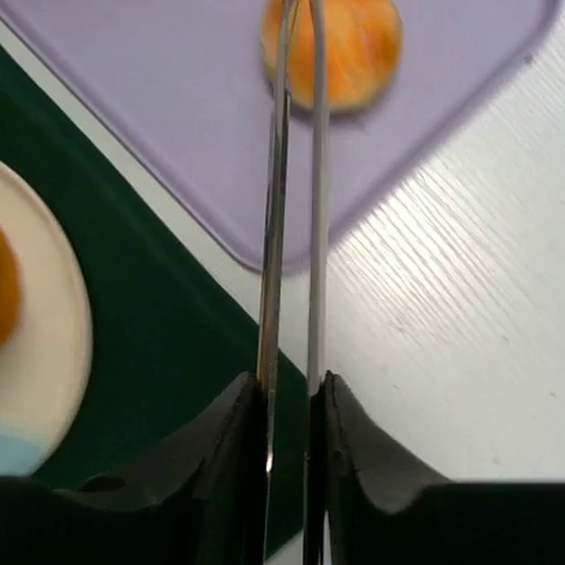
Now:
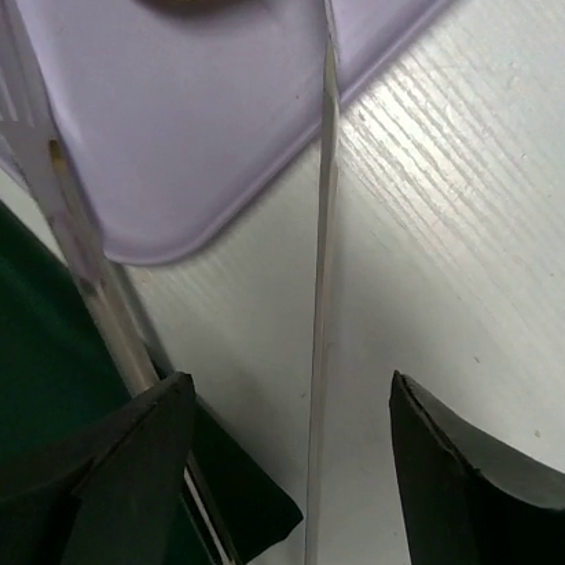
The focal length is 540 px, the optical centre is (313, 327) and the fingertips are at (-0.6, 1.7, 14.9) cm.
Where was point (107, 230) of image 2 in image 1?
[247, 249]
